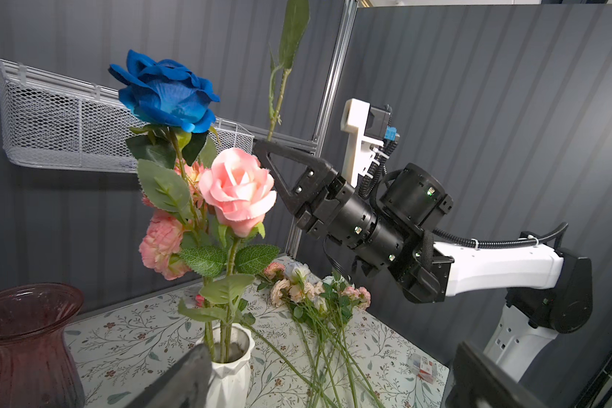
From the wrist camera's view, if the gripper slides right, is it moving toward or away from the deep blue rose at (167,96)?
Away from

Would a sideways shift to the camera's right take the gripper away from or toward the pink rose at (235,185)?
Away from

